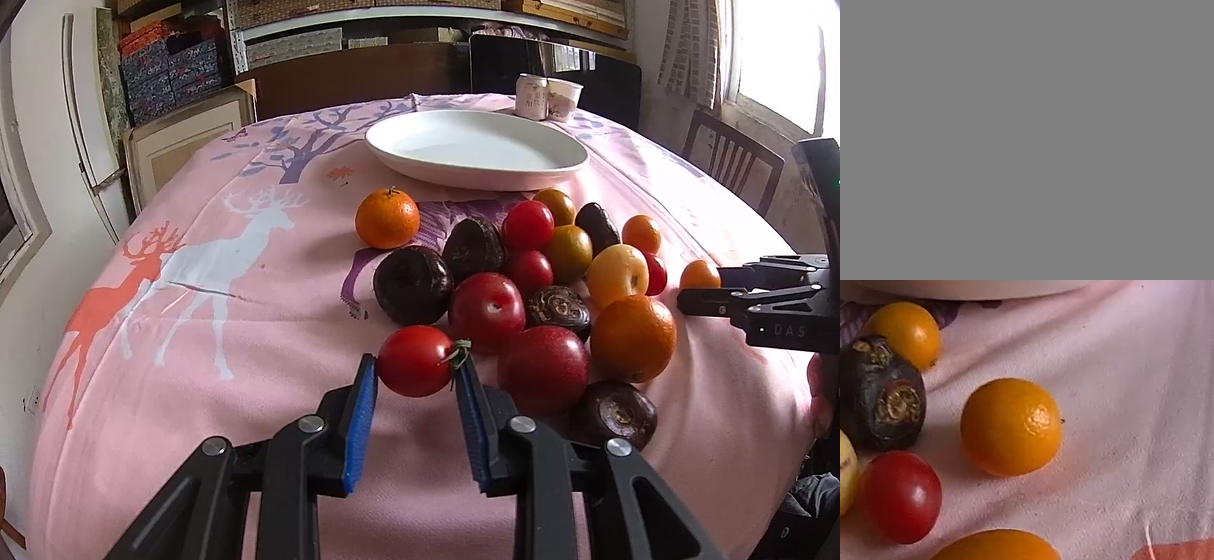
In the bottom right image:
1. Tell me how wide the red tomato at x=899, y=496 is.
3 cm
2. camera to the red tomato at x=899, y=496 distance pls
13 cm
